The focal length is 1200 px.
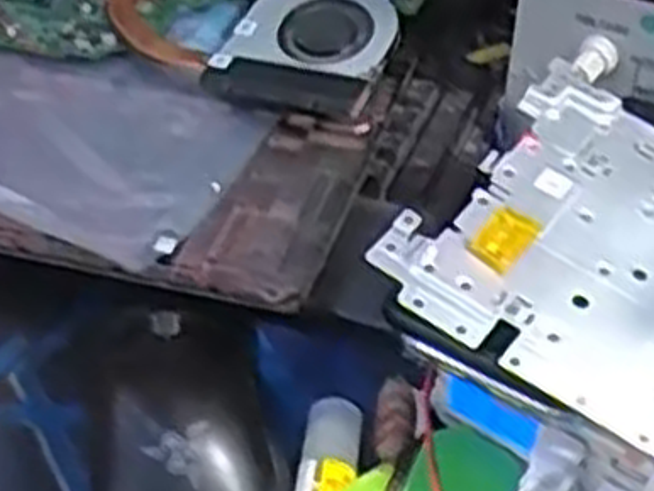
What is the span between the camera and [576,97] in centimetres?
45.5

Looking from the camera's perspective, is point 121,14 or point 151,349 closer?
point 151,349

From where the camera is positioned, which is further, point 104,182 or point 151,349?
point 104,182

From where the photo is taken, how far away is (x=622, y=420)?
359 millimetres

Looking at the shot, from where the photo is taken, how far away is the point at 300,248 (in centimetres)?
46.7

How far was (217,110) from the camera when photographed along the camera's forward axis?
0.53m

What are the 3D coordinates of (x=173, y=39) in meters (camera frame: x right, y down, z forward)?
(-0.071, -0.094, 0.561)

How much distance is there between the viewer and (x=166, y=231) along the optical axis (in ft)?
1.56

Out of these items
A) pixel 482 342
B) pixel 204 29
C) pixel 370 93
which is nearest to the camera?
pixel 482 342

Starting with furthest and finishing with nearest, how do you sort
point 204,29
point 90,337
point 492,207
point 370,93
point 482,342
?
point 204,29 > point 370,93 > point 90,337 > point 492,207 > point 482,342

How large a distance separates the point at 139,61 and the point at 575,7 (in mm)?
194

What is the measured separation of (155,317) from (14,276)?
0.219 feet

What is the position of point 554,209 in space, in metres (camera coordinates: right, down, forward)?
(0.078, -0.012, 0.415)

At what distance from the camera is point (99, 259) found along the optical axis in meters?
0.46

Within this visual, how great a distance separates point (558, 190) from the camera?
0.42 metres

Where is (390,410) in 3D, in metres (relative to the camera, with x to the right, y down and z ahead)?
(0.022, 0.059, 0.424)

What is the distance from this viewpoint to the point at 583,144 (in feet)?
1.45

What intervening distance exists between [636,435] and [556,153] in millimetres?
120

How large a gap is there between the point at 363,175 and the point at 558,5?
10.3 cm

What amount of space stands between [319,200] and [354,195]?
1.5 centimetres

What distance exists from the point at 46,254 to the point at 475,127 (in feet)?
0.64

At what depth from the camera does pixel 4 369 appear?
46.6 cm
